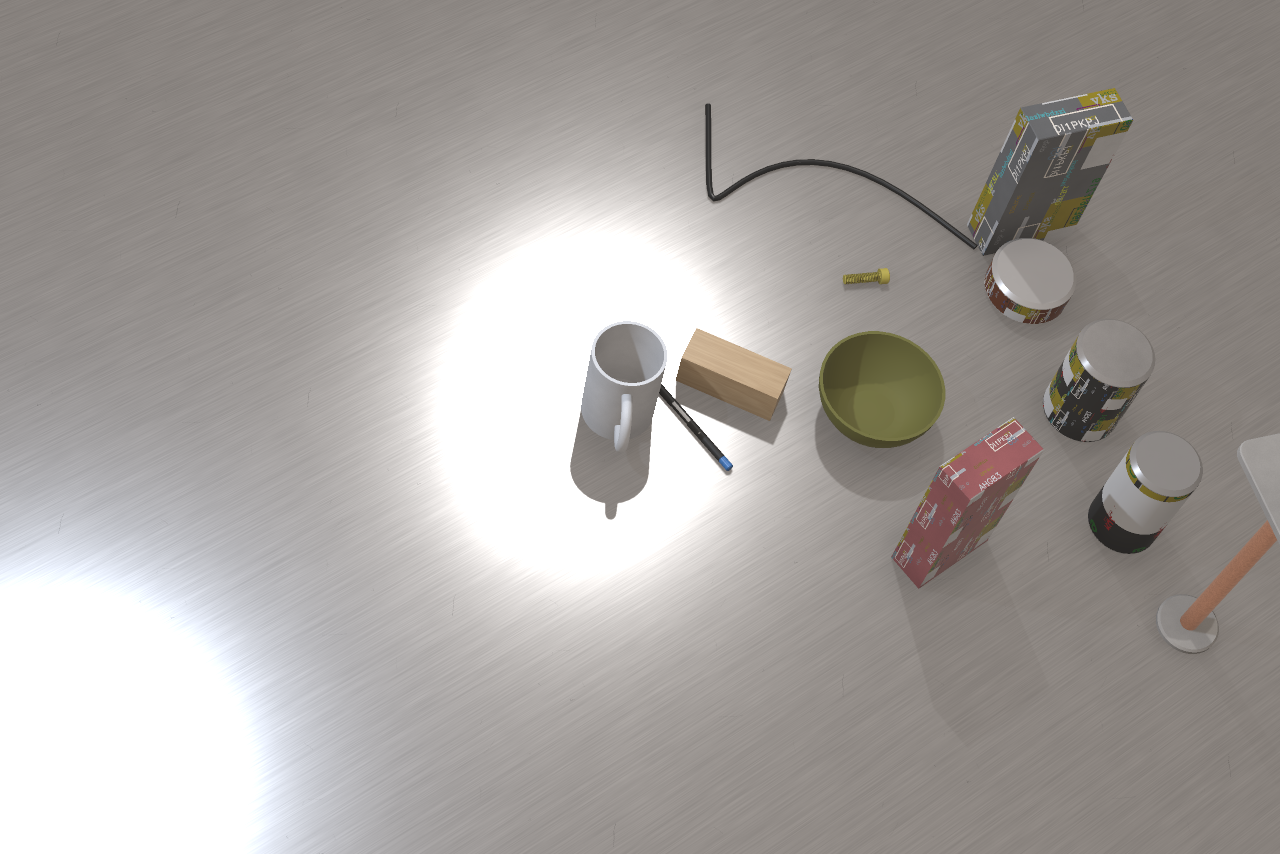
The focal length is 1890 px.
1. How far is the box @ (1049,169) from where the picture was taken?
1.79 metres
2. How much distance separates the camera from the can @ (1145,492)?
1.65 metres
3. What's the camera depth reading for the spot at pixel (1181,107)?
2.03 metres
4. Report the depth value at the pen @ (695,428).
1.75 metres
